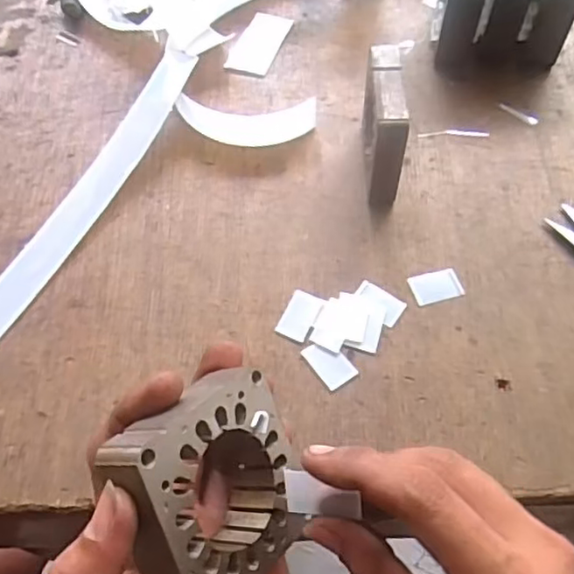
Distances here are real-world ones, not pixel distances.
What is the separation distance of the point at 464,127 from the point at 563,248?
11.7 centimetres

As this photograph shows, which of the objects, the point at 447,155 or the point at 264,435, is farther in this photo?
the point at 447,155

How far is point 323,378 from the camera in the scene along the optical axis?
364 mm

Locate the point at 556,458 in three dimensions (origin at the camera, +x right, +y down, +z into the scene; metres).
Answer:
(0.143, 0.091, 0.335)

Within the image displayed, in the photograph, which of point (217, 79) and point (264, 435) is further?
point (217, 79)

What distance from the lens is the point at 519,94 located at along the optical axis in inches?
18.85

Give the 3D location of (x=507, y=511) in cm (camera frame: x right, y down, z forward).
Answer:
(7.9, 8.0, 22.5)

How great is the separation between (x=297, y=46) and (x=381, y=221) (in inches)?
7.18

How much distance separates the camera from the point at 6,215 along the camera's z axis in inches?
16.88

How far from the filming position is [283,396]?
36.2cm

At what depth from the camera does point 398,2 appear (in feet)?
1.742

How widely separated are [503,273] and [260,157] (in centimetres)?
18.5

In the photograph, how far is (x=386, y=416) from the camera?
353mm

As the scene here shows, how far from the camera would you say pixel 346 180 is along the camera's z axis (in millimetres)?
440

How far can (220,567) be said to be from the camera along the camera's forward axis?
0.742ft

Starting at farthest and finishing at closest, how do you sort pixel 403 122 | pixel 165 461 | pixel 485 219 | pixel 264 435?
pixel 485 219 → pixel 403 122 → pixel 264 435 → pixel 165 461

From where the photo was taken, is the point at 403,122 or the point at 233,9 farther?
the point at 233,9

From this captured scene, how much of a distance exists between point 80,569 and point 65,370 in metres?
0.191

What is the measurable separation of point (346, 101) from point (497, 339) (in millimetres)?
215

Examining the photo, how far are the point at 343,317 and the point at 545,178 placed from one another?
18.0 cm

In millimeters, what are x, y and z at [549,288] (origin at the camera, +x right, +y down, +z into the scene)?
(164, 1, 393)

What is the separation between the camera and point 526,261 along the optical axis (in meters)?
0.402

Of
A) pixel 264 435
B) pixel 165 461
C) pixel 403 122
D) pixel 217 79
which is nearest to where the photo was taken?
pixel 165 461
